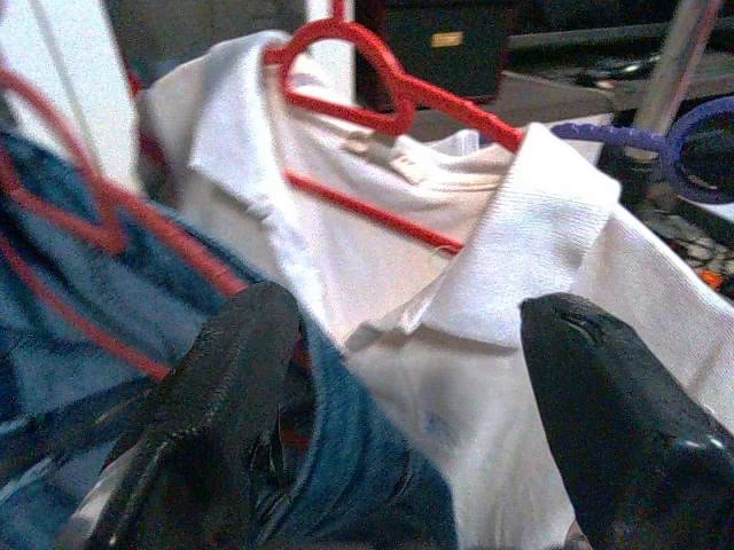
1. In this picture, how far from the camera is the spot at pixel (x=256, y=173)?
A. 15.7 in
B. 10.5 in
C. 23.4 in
B
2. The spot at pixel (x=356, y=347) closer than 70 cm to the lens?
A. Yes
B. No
A
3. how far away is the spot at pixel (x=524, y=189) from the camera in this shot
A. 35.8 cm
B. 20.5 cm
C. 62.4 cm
B
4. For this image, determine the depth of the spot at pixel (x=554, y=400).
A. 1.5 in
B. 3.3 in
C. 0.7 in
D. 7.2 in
B
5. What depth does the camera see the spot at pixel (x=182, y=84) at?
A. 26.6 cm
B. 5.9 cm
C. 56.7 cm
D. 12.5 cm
A
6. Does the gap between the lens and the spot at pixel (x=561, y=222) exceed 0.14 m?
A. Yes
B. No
A
